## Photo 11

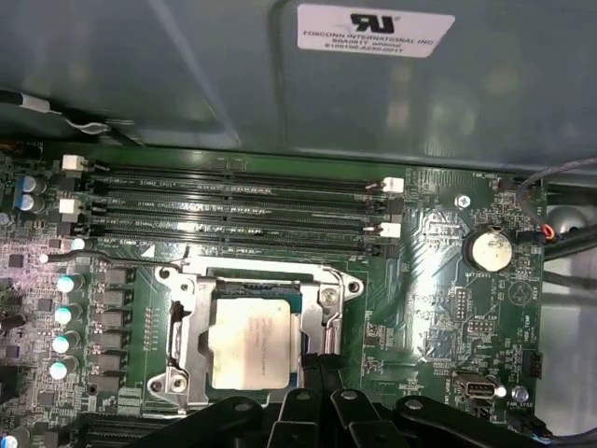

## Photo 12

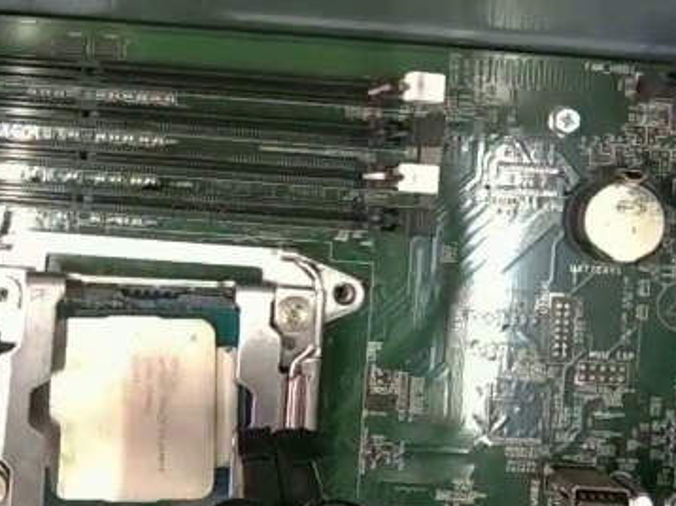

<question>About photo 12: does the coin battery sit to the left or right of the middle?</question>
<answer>right</answer>
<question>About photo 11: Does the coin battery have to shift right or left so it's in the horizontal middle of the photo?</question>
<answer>left</answer>
